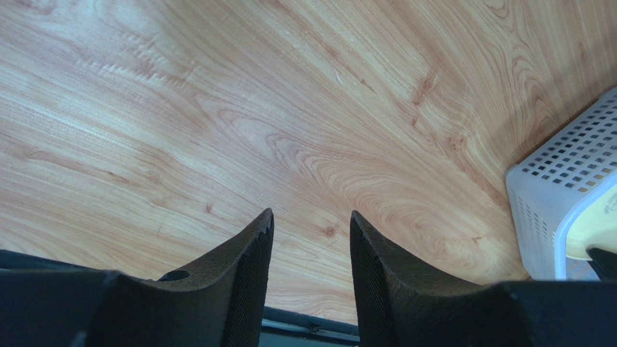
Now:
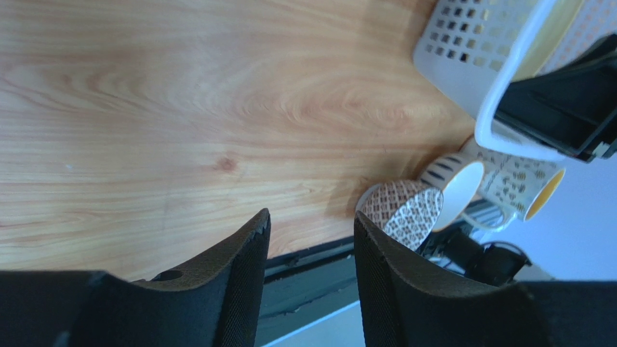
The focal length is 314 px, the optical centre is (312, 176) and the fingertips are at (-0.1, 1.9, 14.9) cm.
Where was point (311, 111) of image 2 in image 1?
[392, 219]
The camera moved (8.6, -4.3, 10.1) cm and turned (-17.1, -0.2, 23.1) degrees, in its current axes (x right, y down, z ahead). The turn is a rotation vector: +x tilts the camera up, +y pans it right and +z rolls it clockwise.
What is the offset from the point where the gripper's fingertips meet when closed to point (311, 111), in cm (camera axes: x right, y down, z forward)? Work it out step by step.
Same point in image 1: (392, 219)
Lens distortion: small
Corrected for the turn = (392, 219) rotated by (17.1, 0.2, -23.1) degrees = (386, 91)
Disparity in x = 386 − 311 = 75 px
Pixels from centre = 386 − 312 = 74 px
Depth = (focal length × move right − pixels from centre × move ahead) ÷ disparity = (314 × 8.6 − 74 × 10.1) ÷ 75 = (2700.4 − 747.4) ÷ 75 = 1953 ÷ 75 = 26.0 cm
Right of the camera = (x − centre x) × depth ÷ focal length = (311 − 312) × 26.0 ÷ 314 = -0.1 cm
Down from the camera = (y − centre y) × depth ÷ focal length = (111 − 176) × 26.0 ÷ 314 = -5.4 cm
Offset = (right, down, depth) − fingertips = (-0.1, -5.4, 26.0) − (-0.1, 1.9, 14.9) = (0.0, -7.3, 11.1) cm
Is that point where the fingertips would close? no
